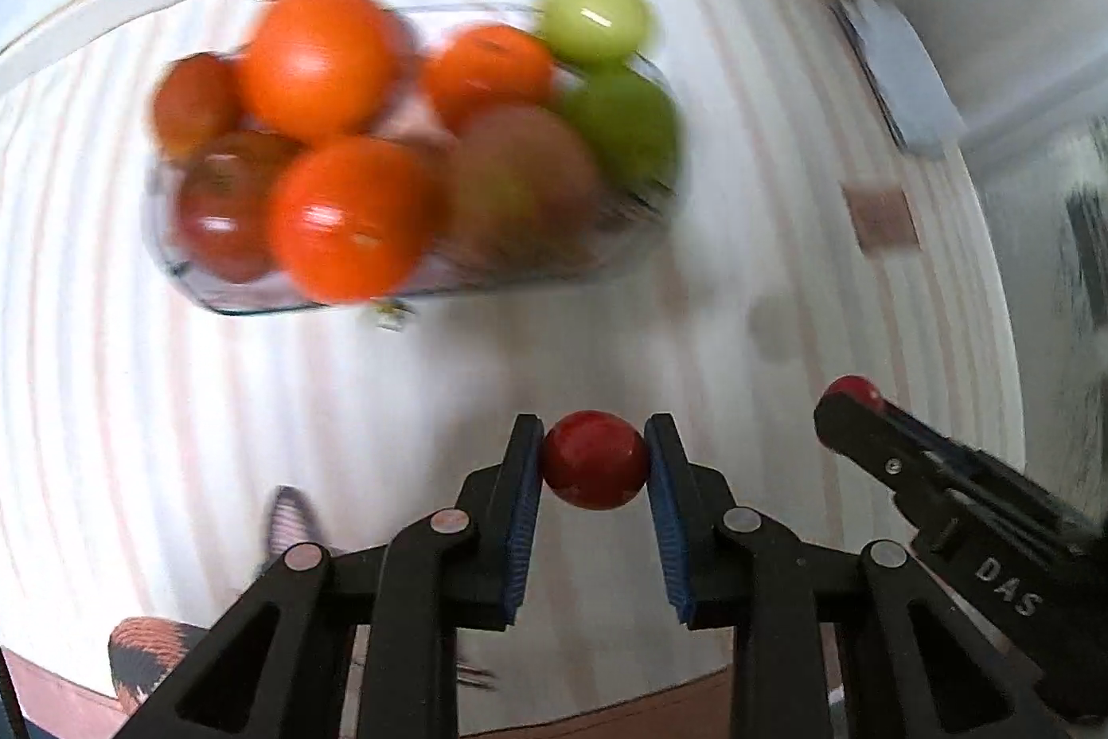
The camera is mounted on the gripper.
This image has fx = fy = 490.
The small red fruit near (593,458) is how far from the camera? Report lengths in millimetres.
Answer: Estimated at 105 millimetres.
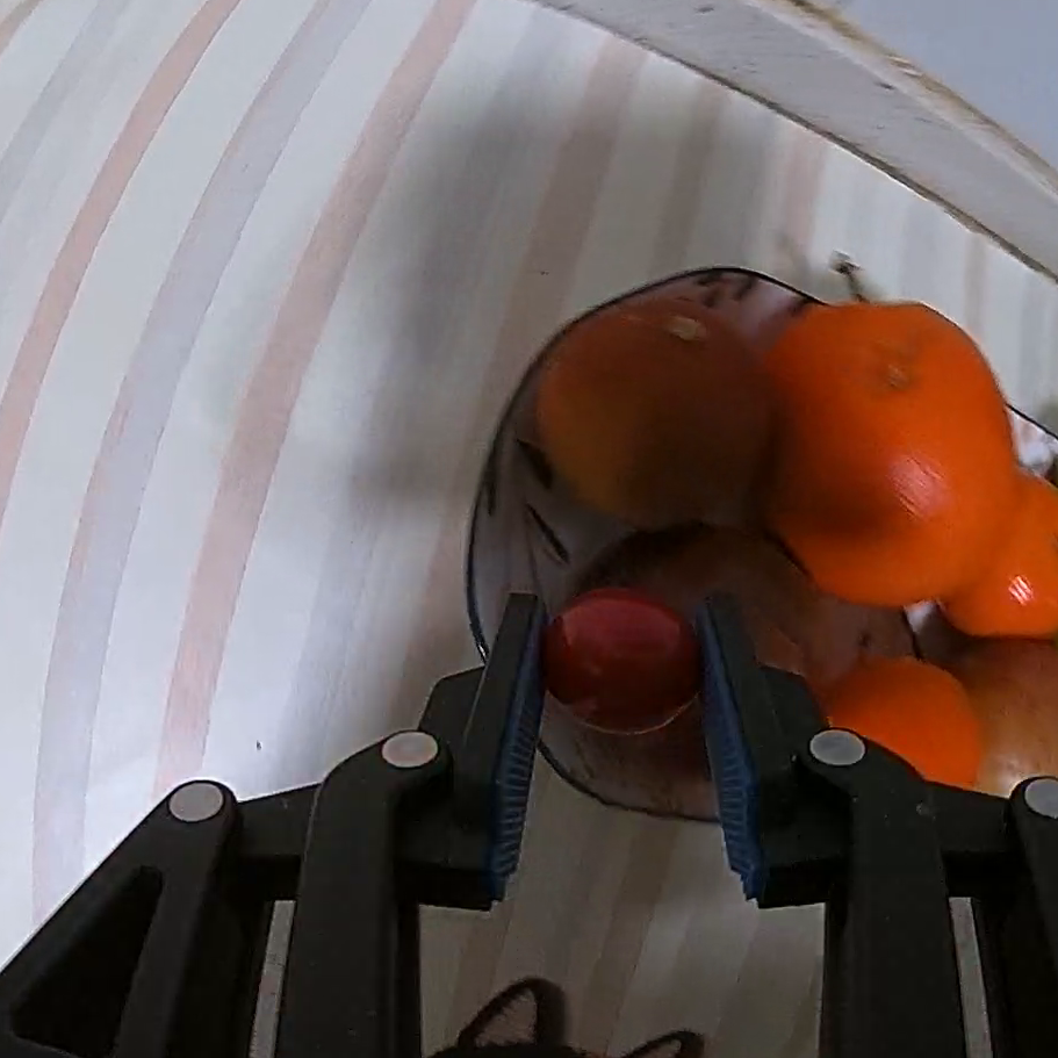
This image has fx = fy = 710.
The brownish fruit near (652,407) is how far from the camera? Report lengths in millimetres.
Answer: Estimated at 147 millimetres.
